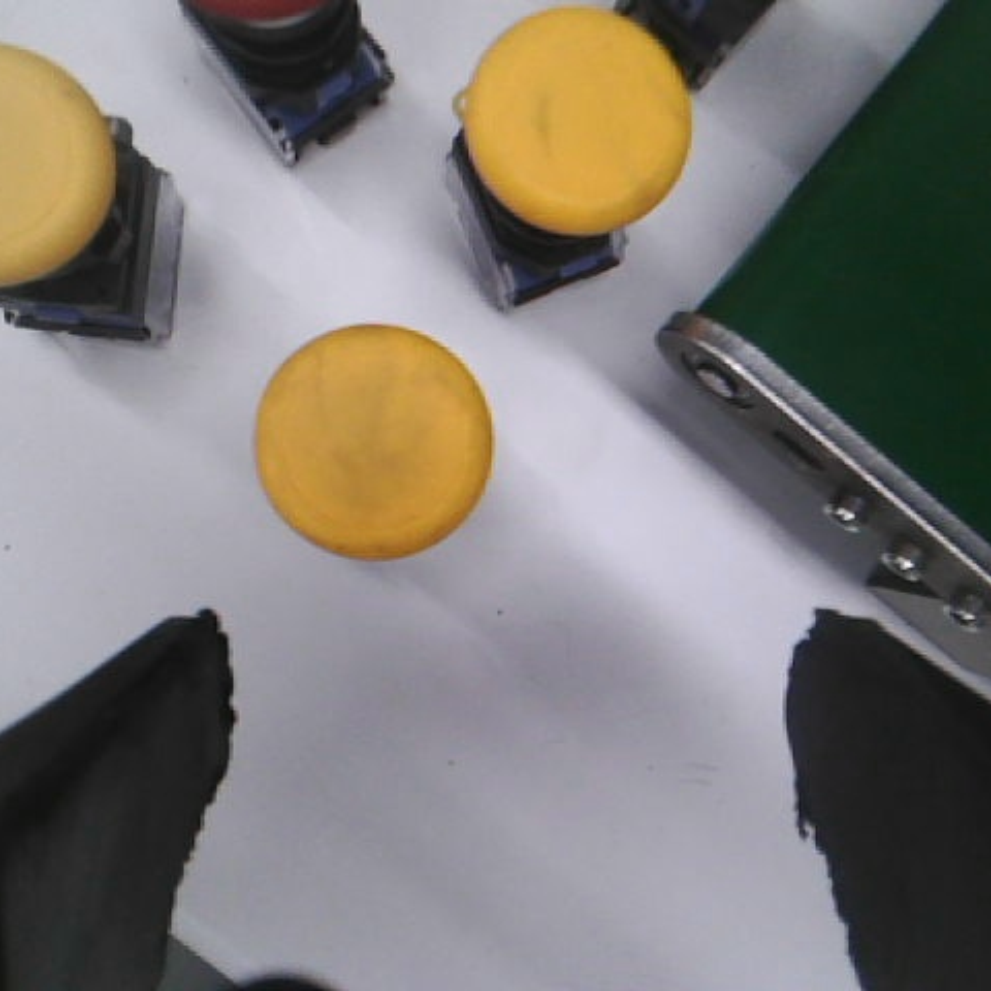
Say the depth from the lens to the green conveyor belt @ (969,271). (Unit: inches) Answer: 7.0 inches
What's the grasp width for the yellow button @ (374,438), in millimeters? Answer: 38 millimeters
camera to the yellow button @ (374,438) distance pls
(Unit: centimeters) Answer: 16.0 centimeters
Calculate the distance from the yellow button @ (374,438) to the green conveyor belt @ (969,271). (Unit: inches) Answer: 4.2 inches
